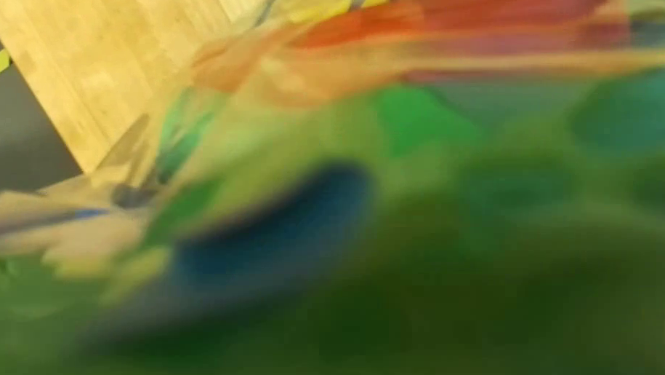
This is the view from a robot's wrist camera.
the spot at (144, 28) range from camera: 35.3 centimeters
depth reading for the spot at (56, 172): 184.7 centimeters
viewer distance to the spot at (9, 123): 183.8 centimeters
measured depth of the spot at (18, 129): 183.4 centimeters
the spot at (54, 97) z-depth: 40.2 centimeters
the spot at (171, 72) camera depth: 35.8 centimeters
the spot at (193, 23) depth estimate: 34.0 centimeters
